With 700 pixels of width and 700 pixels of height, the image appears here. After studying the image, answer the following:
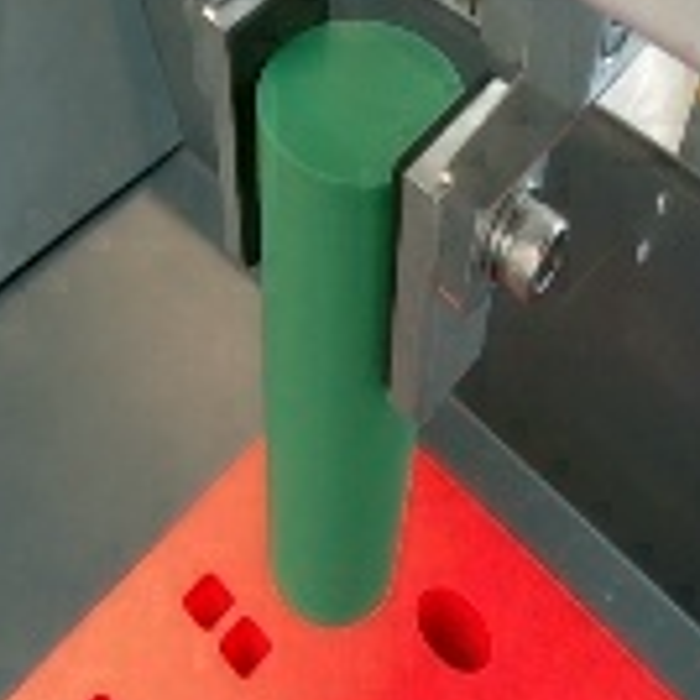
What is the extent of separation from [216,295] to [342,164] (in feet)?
1.37

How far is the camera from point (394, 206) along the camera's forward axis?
0.12 metres

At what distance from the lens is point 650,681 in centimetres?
35.3

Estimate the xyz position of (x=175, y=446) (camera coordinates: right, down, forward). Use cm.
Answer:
(-10.2, 4.2, 46.7)

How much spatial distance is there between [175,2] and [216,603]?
316 millimetres

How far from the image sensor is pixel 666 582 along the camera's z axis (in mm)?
428

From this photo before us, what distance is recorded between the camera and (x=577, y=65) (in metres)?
0.11

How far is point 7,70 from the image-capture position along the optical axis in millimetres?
534

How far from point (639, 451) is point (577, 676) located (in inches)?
4.00

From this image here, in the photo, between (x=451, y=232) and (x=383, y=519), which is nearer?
(x=451, y=232)

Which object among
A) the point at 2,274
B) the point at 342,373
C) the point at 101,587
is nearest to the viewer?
the point at 342,373

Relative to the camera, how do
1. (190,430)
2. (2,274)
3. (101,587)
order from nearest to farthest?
1. (101,587)
2. (190,430)
3. (2,274)

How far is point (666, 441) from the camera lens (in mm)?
400

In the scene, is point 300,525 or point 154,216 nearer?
point 300,525

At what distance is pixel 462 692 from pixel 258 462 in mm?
130

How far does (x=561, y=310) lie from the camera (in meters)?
0.42

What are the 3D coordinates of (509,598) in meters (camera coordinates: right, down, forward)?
(0.073, 0.086, 0.371)

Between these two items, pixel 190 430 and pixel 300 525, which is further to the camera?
pixel 190 430

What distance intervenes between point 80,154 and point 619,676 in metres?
0.42

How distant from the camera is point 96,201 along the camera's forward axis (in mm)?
561

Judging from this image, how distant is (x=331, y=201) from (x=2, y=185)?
470 millimetres

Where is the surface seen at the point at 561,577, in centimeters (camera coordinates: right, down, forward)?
(11.2, 9.2, 43.4)

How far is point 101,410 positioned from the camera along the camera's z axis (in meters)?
0.48
